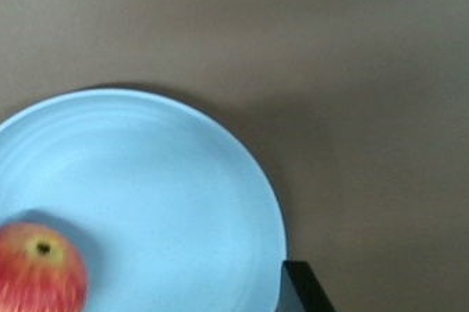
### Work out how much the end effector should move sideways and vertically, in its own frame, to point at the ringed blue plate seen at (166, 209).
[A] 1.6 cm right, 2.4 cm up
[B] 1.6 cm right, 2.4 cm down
B

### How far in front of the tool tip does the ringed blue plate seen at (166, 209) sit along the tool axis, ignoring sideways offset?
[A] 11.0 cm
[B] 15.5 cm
B

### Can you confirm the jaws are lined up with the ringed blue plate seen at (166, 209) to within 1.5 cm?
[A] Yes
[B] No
B

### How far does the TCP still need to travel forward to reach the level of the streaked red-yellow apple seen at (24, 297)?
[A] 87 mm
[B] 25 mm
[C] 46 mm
A

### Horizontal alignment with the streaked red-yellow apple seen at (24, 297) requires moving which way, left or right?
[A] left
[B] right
A

